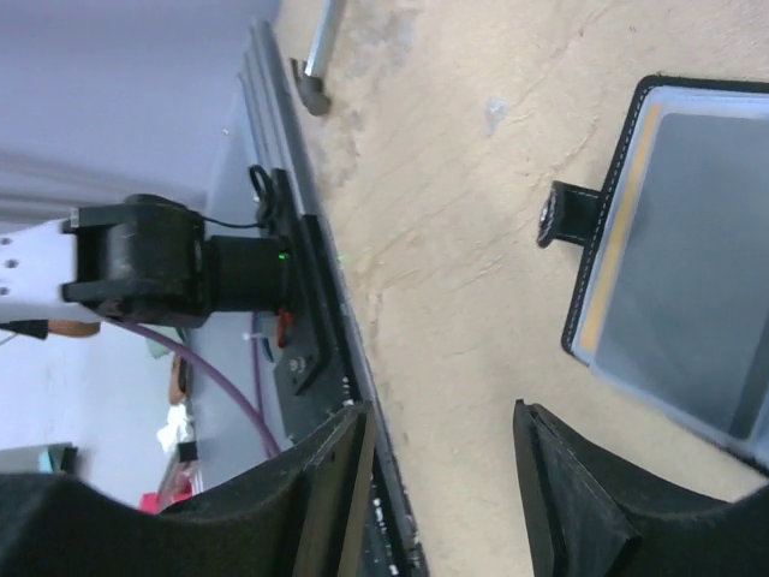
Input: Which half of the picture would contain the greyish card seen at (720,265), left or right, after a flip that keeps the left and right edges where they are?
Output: right
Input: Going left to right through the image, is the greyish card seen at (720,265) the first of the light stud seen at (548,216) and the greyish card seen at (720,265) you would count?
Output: no
